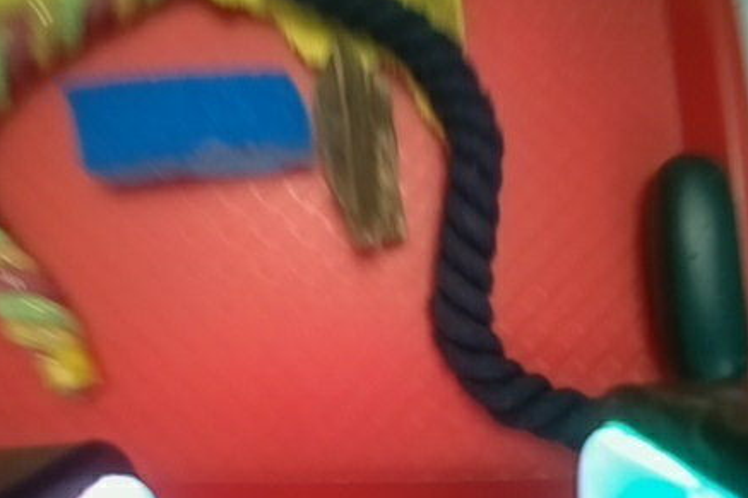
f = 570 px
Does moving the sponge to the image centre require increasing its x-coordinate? yes
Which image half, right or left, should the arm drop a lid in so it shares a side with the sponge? left
